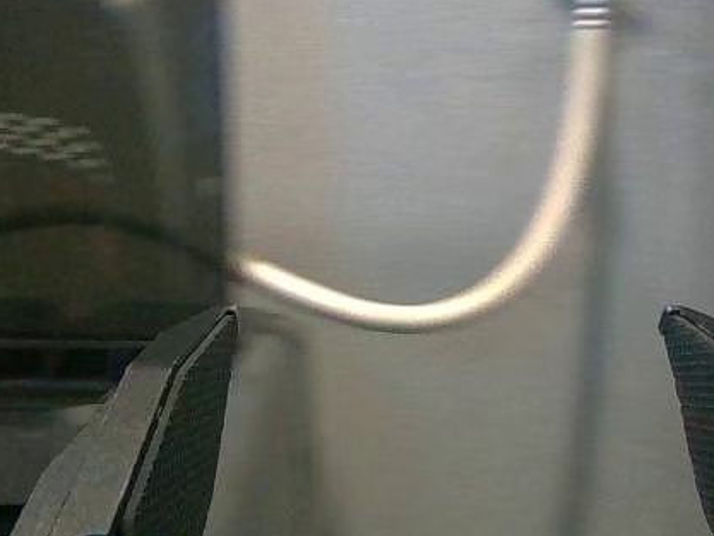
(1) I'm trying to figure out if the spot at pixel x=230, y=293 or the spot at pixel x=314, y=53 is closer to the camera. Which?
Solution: spot at pixel x=230, y=293
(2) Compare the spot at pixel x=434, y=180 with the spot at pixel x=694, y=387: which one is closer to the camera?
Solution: spot at pixel x=694, y=387
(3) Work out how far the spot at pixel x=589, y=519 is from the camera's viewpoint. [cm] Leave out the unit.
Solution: 61.9
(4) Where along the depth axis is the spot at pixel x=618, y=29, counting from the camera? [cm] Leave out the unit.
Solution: 52.6
